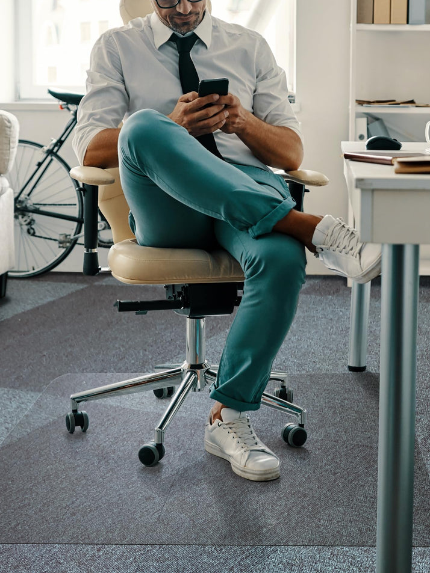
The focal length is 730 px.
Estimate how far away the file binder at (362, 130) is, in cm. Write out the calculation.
Opposite edges: (361, 117), (361, 141)
Actual span ~ 10.9 cm
Span in pixels = 141 - 117 = 24 px
Depth = focal length * actual span / span in pixels = 730 * 10.9 / 24 = 331.5 cm
